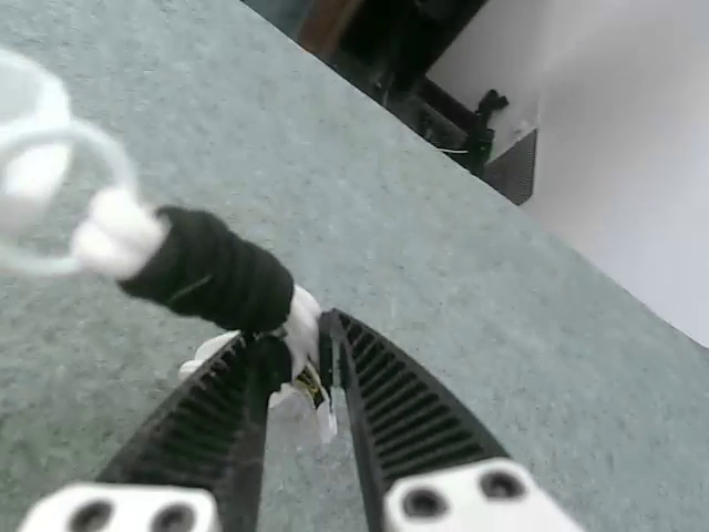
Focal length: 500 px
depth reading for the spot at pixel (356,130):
424 millimeters
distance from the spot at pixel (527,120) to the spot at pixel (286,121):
1096 millimeters
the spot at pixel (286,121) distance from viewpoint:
390 millimeters
